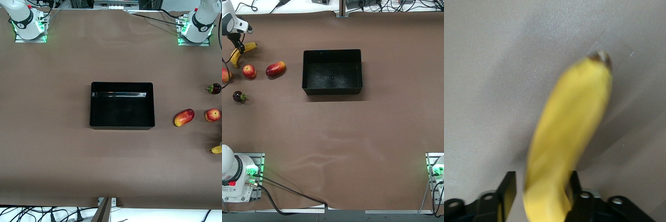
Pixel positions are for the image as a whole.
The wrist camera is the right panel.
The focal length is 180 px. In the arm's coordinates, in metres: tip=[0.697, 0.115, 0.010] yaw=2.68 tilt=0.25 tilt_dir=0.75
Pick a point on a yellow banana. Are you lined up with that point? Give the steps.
Yellow banana: at (566, 134)
Where the gripper would land: (542, 180)
Error right in the picture ≈ 0.022 m
Error up in the picture ≈ 0.055 m
Picture right, in the arm's axes = (cos(yaw), sin(yaw)) = (cos(2.68), sin(2.68)) = (-0.895, 0.445)
Picture up, in the arm's axes = (-sin(yaw), cos(yaw)) = (-0.445, -0.895)
Move = error right × picture right + error up × picture up = 0.022 × (-0.895, 0.445) + 0.055 × (-0.445, -0.895) = (-0.044, -0.039) m
Target = tip + move = (0.697, 0.115) + (-0.044, -0.039) = (0.653, 0.076) m
Distance to move = √((-0.044)² + (-0.039)²) = 0.059 m
Lined up (within 0.02 m)? 0.059 ≥ 0.02, so no
